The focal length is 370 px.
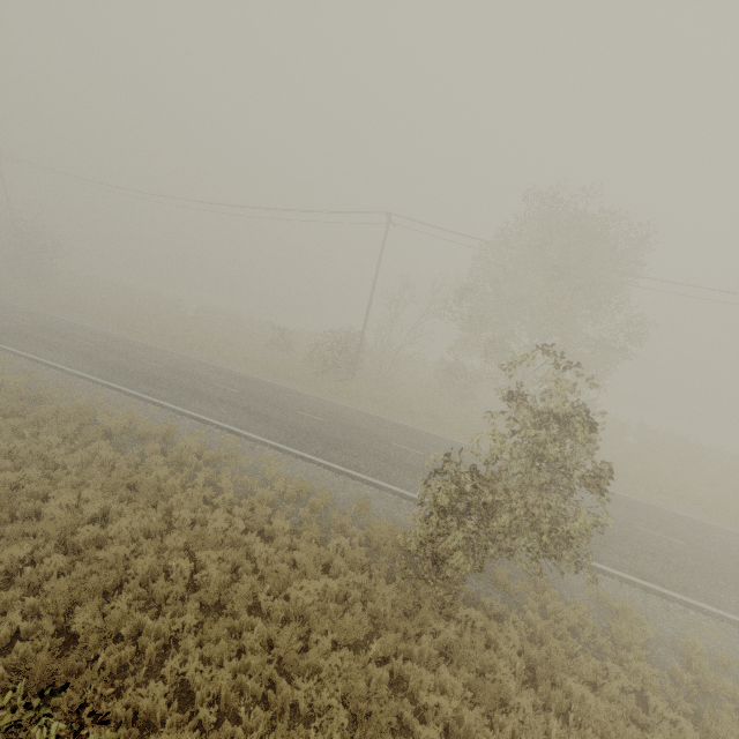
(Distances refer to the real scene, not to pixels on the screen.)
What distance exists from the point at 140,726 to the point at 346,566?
4634 mm

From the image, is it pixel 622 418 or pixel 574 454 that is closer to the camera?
pixel 574 454

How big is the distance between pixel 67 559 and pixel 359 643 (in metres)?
6.39

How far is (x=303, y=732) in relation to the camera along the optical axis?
18.5ft

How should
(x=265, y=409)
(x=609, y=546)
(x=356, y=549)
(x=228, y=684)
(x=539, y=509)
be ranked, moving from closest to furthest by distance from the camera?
(x=228, y=684) → (x=539, y=509) → (x=356, y=549) → (x=609, y=546) → (x=265, y=409)

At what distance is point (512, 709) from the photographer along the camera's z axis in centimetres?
664

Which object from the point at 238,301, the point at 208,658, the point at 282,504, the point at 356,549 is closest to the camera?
the point at 208,658

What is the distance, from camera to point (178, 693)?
19.5 feet

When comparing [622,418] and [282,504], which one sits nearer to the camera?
[282,504]

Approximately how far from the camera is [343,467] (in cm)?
1392

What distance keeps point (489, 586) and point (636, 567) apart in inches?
221

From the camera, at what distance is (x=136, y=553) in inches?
314

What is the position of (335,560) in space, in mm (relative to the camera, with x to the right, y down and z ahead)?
(-835, 4683, 9055)

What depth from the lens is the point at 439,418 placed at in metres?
23.6

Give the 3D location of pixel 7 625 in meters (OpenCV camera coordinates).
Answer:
(-6.08, 4.30, 6.21)

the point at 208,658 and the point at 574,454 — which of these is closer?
the point at 208,658

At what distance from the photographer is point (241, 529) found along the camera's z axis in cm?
948

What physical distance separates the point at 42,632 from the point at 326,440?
33.5 feet

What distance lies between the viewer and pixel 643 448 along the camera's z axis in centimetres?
2603

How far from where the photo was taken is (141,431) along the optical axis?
13086 millimetres
